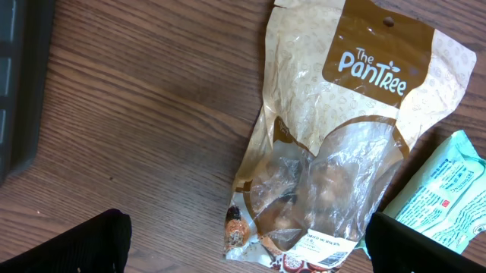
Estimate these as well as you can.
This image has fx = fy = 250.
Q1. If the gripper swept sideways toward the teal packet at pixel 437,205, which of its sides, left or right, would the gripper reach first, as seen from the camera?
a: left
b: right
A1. a

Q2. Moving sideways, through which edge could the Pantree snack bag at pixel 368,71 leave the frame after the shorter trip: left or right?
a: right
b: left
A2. a

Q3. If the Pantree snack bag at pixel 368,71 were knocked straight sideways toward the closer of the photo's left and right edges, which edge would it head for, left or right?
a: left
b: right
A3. b

